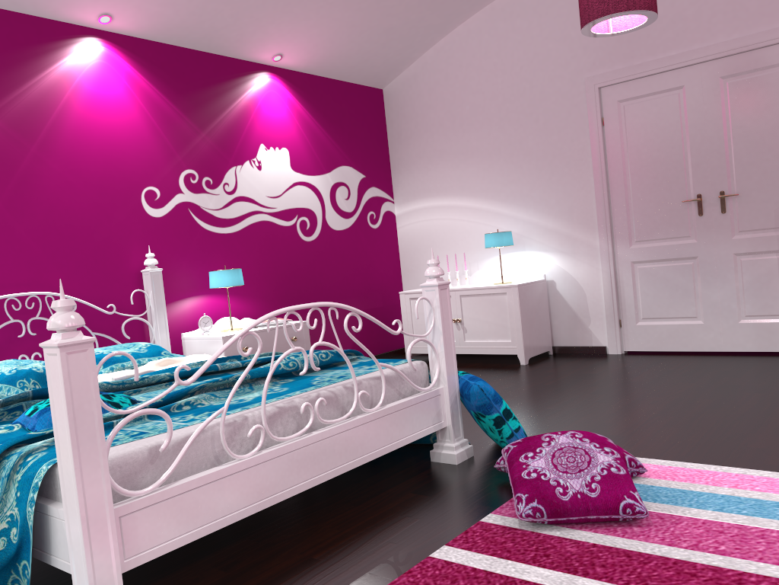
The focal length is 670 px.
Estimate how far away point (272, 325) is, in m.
4.70
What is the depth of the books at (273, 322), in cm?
471.0
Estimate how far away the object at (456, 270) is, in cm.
572.9
